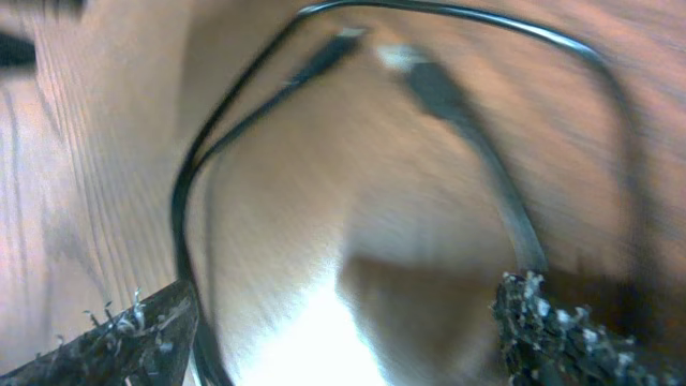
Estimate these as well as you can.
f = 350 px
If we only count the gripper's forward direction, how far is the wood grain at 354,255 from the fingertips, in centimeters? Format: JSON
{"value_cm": 3.3}
